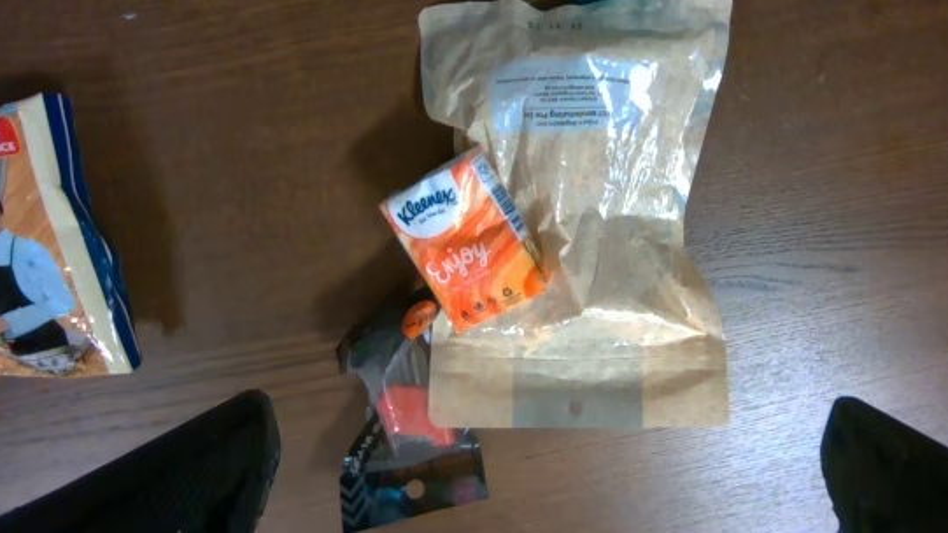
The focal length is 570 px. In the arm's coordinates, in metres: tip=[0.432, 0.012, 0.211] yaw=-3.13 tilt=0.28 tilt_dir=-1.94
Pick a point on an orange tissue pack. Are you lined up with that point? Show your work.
Orange tissue pack: at (454, 218)
Spot straight below the gripper: (510, 229)
Offset right in the image ≈ -0.026 m
Offset up in the image ≈ 0.005 m
Image right, in the arm's axes = (cos(yaw), sin(yaw)) = (cos(-3.13), sin(-3.13)) = (-1.000, -0.012)
Image up, in the arm's axes = (-sin(yaw), cos(yaw)) = (0.012, -1.000)
Move = offset right × image right + offset up × image up = -0.026 × (-1.000, -0.012) + 0.005 × (0.012, -1.000) = (0.026, -0.005) m
Target = tip + move = (0.432, 0.012) + (0.026, -0.005) = (0.458, 0.007) m
Distance to move = √(0.026² + (-0.005)²) = 0.026 m
Lined up (within 0.02 m)? 0.026 ≥ 0.02, so no
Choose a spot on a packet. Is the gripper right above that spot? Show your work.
Packet: at (575, 86)
Spot straight below the gripper: (510, 229)
Offset right in the image ≈ 0.030 m
Offset up in the image ≈ 0.065 m
Image right, in the arm's axes = (cos(yaw), sin(yaw)) = (cos(-3.13), sin(-3.13)) = (-1.000, -0.012)
Image up, in the arm's axes = (-sin(yaw), cos(yaw)) = (0.012, -1.000)
Move = offset right × image right + offset up × image up = 0.030 × (-1.000, -0.012) + 0.065 × (0.012, -1.000) = (-0.029, -0.065) m
Target = tip + move = (0.432, 0.012) + (-0.029, -0.065) = (0.403, -0.053) m
Distance to move = √((-0.029)² + (-0.065)²) = 0.071 m
Lined up (within 0.02 m)? 0.071 ≥ 0.02, so no
